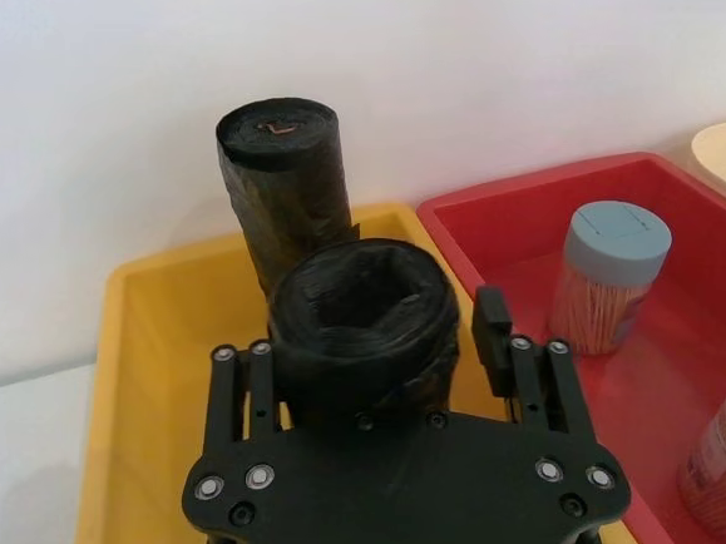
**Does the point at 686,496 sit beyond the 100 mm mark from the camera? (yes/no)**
yes

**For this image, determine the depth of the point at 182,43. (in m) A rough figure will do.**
0.22 m

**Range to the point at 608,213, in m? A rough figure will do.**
0.28 m

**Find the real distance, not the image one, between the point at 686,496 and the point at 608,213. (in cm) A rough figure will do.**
15 cm

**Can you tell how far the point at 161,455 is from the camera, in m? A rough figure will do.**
0.25 m

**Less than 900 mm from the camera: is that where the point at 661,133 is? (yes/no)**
yes

